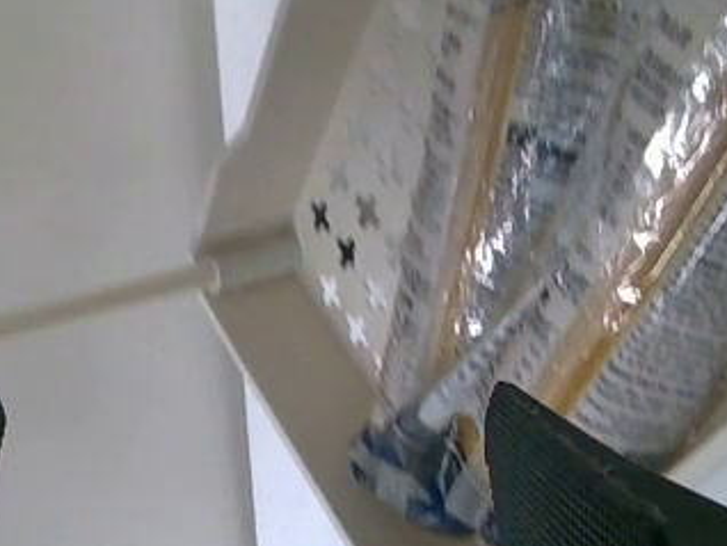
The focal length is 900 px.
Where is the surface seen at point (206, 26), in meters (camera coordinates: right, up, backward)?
(-0.087, 0.136, -0.492)

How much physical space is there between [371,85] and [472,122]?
0.297 feet

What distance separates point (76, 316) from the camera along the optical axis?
50.1cm

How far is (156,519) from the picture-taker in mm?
564

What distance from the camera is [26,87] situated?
460mm

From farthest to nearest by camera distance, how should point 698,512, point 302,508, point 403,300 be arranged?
point 302,508
point 403,300
point 698,512

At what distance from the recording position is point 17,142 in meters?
0.46

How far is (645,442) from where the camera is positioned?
0.774 feet

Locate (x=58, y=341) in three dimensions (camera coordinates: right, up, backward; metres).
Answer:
(-0.174, -0.039, -0.498)

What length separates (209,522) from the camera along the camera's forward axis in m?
0.59

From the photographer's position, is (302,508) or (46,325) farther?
(302,508)

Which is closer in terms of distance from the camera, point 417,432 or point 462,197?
point 462,197

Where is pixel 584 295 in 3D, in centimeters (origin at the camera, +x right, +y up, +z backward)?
(5.6, -0.6, -23.8)

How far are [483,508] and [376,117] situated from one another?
5.89 inches

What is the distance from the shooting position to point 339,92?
1.177 feet

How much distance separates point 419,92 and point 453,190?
0.217 feet

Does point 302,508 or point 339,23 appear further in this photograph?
point 302,508

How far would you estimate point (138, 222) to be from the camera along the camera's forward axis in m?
0.52

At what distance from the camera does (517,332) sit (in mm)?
254

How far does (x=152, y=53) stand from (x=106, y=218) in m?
0.10

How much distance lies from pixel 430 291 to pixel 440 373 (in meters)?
0.03

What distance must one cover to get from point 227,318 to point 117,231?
0.474 ft

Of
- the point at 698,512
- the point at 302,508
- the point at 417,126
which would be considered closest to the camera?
the point at 698,512
